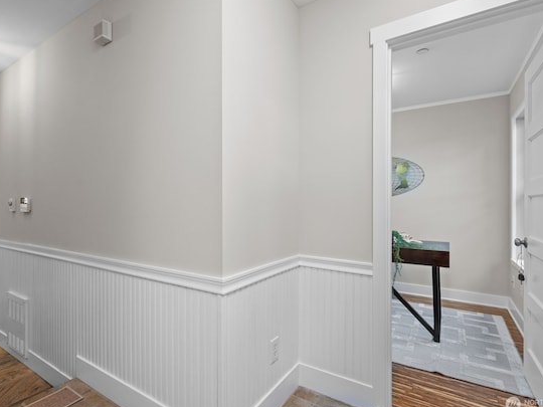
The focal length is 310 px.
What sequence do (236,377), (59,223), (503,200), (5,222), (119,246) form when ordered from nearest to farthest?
(236,377) < (119,246) < (59,223) < (5,222) < (503,200)

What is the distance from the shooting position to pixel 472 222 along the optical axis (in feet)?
12.5

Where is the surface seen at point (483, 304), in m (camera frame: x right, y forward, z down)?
(2.49, 3.71, 1.20)

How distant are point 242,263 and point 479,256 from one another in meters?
3.47

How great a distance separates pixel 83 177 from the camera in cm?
198

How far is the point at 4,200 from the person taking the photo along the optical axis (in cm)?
268

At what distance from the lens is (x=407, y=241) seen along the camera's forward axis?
3.03 meters

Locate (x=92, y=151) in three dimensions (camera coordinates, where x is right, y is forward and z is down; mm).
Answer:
(-1166, 1938, -338)

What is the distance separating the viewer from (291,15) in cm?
194

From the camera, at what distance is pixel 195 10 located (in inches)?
57.6

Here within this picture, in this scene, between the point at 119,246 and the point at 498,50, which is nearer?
the point at 119,246

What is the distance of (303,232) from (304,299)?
0.44 metres

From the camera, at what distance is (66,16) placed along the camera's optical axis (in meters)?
2.02

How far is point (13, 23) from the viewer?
2.05m

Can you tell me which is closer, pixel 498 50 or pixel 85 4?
pixel 85 4

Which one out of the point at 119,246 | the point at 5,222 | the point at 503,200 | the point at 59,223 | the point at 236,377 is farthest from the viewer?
the point at 503,200

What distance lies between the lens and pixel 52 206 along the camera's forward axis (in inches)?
86.4

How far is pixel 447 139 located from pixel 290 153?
9.69ft

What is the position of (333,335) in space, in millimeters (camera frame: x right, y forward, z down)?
(375, 1878, 806)

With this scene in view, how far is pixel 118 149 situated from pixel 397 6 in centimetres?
176

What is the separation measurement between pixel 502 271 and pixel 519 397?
81.9 inches

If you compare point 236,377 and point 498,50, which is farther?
point 498,50

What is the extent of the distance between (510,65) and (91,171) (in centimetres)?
372
